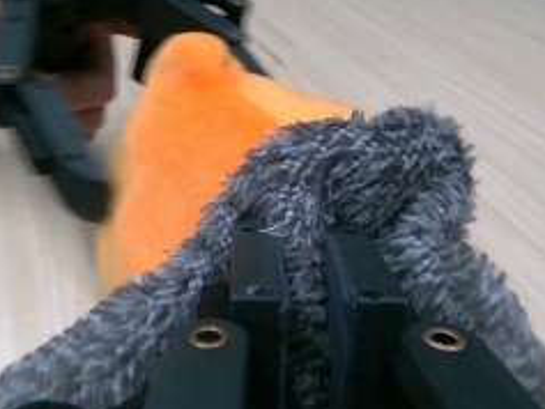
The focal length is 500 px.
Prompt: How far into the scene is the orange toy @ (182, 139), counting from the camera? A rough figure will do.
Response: About 0.12m.

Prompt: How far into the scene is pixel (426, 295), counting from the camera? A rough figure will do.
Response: About 0.09m.

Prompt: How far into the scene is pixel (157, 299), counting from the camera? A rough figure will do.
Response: About 0.08m.

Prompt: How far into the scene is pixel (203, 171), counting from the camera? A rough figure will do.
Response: About 0.12m.

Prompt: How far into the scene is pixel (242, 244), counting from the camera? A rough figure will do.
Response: About 0.09m.

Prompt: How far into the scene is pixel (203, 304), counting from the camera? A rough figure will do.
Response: About 0.08m.

